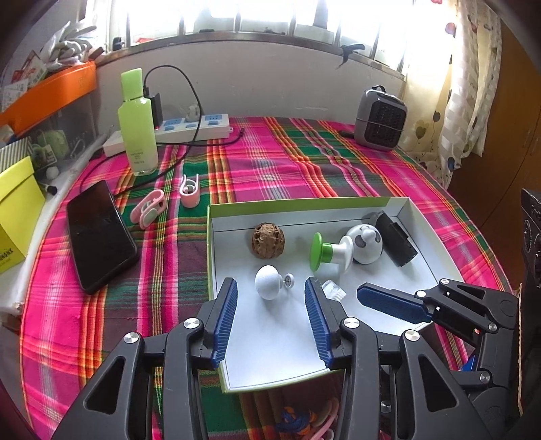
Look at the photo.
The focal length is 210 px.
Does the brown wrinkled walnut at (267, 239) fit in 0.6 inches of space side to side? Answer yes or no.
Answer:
No
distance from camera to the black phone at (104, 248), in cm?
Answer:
I'd say 15.8 centimetres.
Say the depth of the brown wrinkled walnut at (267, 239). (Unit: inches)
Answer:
Looks like 6.6 inches.
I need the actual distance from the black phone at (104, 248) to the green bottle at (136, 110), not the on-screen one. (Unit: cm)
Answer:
Close to 17.0 centimetres.
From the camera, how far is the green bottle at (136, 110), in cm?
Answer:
It's about 18.8 centimetres away.
